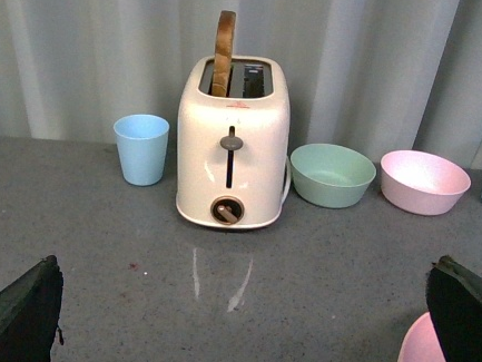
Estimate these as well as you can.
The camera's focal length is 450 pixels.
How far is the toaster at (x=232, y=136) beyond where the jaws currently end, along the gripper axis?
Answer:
354 mm.
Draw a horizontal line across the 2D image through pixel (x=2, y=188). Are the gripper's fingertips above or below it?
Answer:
Below.
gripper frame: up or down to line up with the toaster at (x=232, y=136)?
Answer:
Down.
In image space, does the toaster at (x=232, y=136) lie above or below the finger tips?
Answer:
Above.
